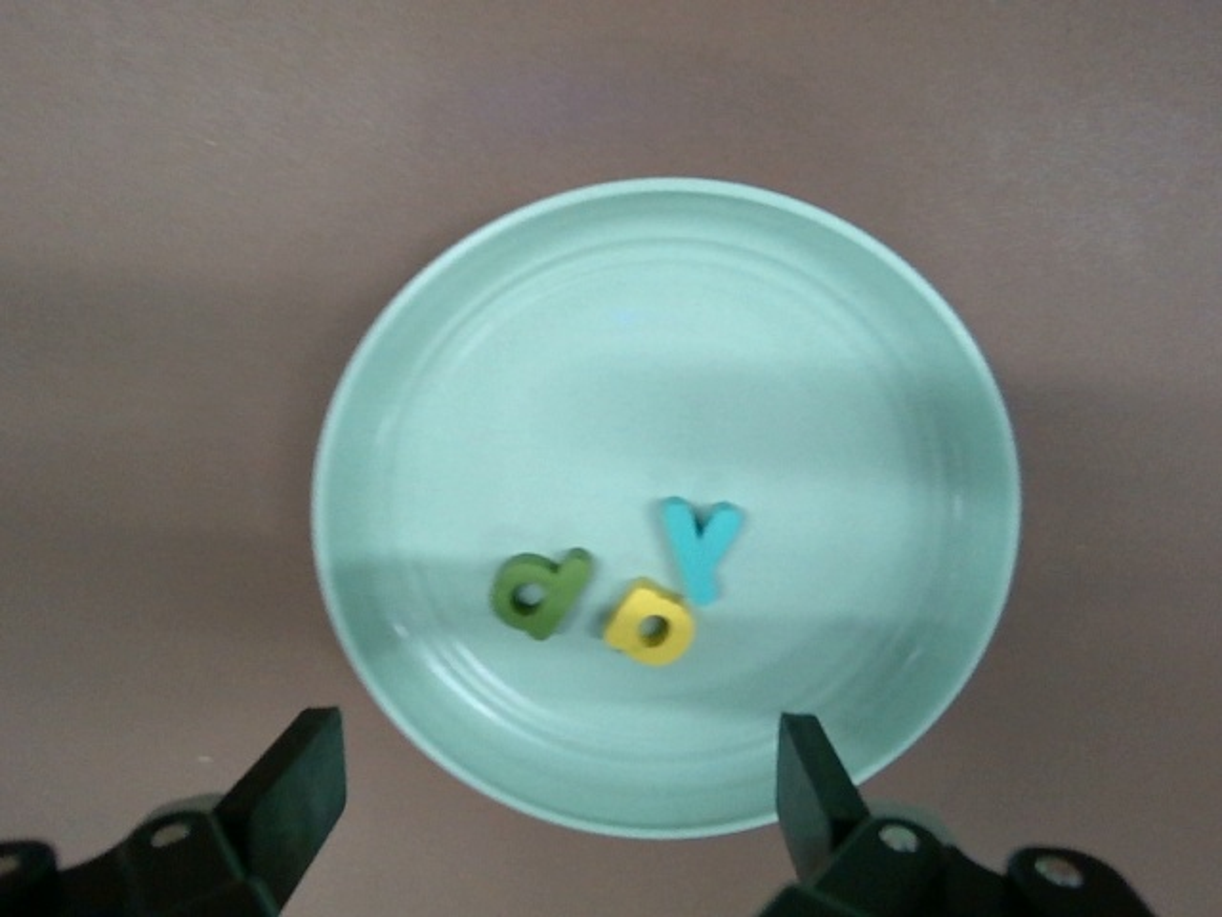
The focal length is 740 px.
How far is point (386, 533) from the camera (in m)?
0.223
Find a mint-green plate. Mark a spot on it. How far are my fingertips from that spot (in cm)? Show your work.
Where the fingertips would meet: at (567, 730), depth ~ 16.4 cm
Mint-green plate: at (631, 344), depth ~ 21.4 cm
Forward = object depth - fingertip depth = 21.4 - 16.4 = 5.0 cm
Right of the fingertips ~ 1.5 cm
Down from the fingertips ~ -9.3 cm
Total distance = sqrt(forward**2 + right**2 + down**2) = sqrt(5.0**2 + 1.5**2 + (-9.3)**2) = 10.7 cm
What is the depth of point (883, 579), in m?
0.230
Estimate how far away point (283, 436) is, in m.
0.229
